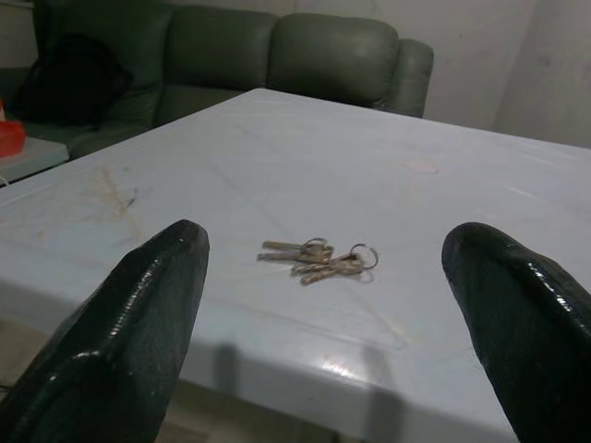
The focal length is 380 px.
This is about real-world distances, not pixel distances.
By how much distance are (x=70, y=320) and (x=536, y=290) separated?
8.2 centimetres

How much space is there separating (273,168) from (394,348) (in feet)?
0.96

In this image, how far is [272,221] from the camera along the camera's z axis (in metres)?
0.34

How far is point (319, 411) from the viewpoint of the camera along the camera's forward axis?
20.5cm

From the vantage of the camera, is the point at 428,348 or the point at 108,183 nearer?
the point at 428,348

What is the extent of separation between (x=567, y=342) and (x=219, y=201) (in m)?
0.33

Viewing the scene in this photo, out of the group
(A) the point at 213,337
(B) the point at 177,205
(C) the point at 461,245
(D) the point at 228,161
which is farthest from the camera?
(D) the point at 228,161

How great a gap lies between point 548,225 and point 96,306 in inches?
18.54

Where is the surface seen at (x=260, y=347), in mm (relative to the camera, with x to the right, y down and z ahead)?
(-18, 76, 214)

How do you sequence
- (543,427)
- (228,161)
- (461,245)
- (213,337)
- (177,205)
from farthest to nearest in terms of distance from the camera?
(228,161) → (177,205) → (213,337) → (461,245) → (543,427)

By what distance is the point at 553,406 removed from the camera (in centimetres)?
6.4

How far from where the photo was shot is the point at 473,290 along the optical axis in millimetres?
87

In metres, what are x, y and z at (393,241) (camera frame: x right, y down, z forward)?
(0.090, 0.024, 0.333)

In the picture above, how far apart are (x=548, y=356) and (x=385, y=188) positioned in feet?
1.30

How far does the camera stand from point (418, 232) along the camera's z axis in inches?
14.03

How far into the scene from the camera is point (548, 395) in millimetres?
64

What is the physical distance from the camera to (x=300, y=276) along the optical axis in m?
0.28

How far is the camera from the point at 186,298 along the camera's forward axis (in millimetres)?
85

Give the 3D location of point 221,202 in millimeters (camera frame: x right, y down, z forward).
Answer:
(-71, -12, 368)

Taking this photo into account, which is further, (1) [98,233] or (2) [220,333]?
(1) [98,233]

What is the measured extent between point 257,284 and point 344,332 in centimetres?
7.0

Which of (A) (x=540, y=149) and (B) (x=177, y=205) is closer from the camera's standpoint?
(B) (x=177, y=205)

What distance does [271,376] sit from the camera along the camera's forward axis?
206 mm
